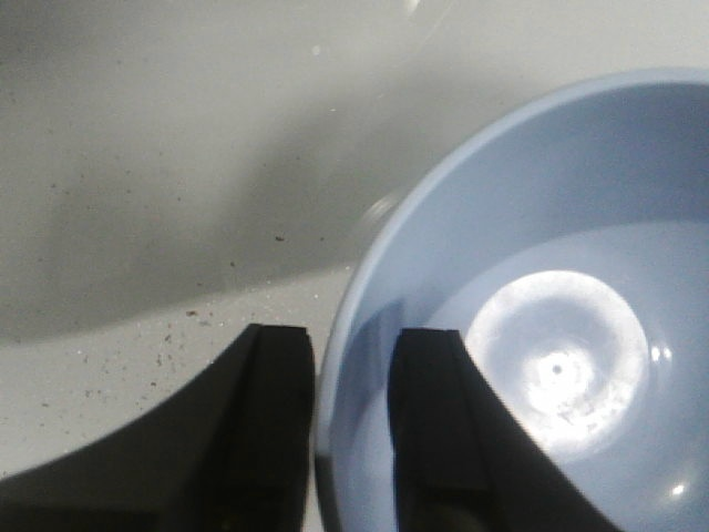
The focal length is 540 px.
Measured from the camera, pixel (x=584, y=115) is 108 millimeters away.
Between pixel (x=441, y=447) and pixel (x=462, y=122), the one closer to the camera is pixel (x=441, y=447).
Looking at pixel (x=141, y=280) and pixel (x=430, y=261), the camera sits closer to pixel (x=430, y=261).
